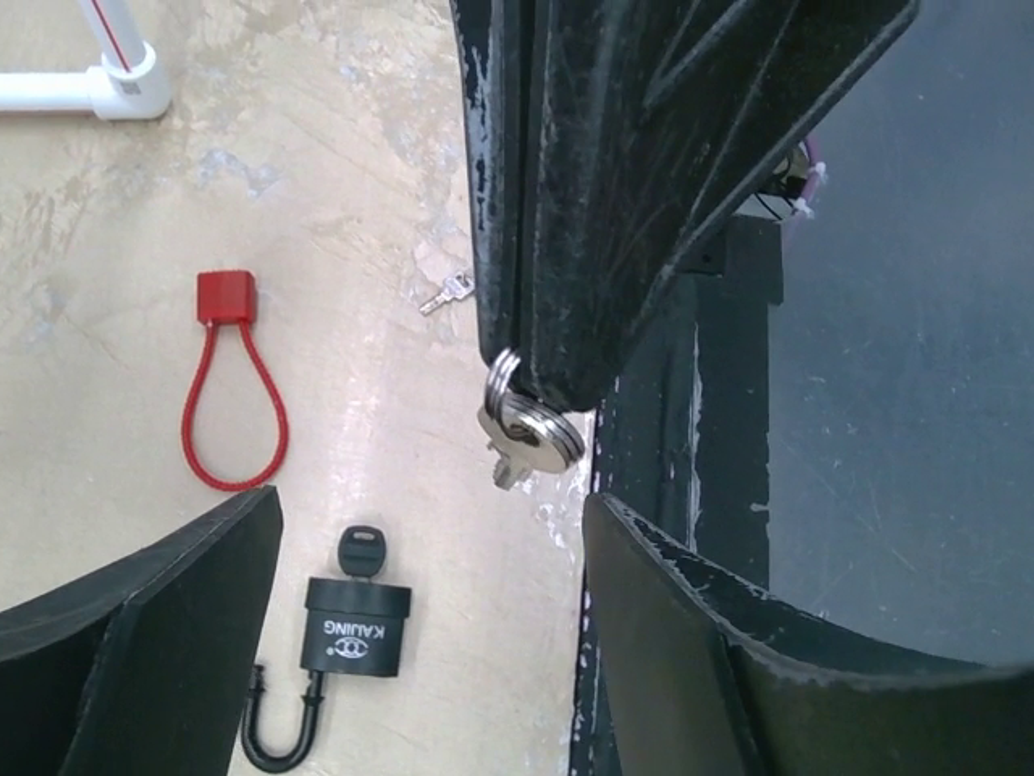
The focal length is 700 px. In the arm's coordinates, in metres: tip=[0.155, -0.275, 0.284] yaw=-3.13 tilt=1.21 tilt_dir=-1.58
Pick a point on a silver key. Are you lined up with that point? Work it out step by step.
Silver key: at (538, 445)
Going straight down, the gripper lands at: (420, 605)
Error right in the image ≈ 0.013 m
Error up in the image ≈ -0.004 m
Image right, in the arm's axes = (cos(yaw), sin(yaw)) = (cos(-3.13), sin(-3.13)) = (-1.000, -0.012)
Image up, in the arm's axes = (-sin(yaw), cos(yaw)) = (0.012, -1.000)
Move = error right × image right + error up × image up = 0.013 × (-1.000, -0.012) + (-0.004) × (0.012, -1.000) = (-0.013, 0.004) m
Target = tip + move = (0.155, -0.275) + (-0.013, 0.004) = (0.142, -0.271) m
Distance to move = √((-0.013)² + 0.004²) = 0.014 m
Lined up (within 0.02 m)? 0.014 < 0.02, so yes
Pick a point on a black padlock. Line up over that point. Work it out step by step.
Black padlock: at (357, 607)
Going straight down, the gripper lands at: (420, 605)
Error right in the image ≈ -0.034 m
Error up in the image ≈ -0.004 m
Image right, in the arm's axes = (cos(yaw), sin(yaw)) = (cos(-3.13), sin(-3.13)) = (-1.000, -0.012)
Image up, in the arm's axes = (-sin(yaw), cos(yaw)) = (0.012, -1.000)
Move = error right × image right + error up × image up = -0.034 × (-1.000, -0.012) + (-0.004) × (0.012, -1.000) = (0.034, 0.004) m
Target = tip + move = (0.155, -0.275) + (0.034, 0.004) = (0.189, -0.271) m
Distance to move = √(0.034² + 0.004²) = 0.034 m
Already lined up (within 0.02 m)? 0.034 ≥ 0.02, so no
